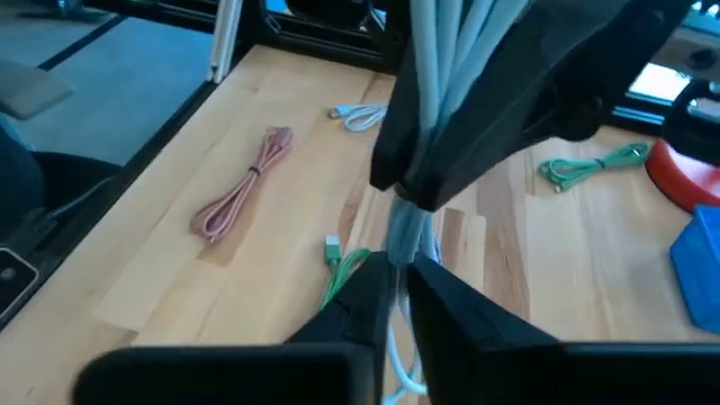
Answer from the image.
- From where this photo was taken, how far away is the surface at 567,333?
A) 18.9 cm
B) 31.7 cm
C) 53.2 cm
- B
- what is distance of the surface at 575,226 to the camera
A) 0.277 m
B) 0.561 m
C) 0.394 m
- C
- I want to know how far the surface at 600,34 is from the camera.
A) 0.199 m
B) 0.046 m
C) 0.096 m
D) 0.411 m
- C
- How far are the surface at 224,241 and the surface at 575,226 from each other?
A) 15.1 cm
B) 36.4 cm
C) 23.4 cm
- B
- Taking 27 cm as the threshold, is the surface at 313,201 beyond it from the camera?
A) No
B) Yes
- B
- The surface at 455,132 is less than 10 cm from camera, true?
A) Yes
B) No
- A
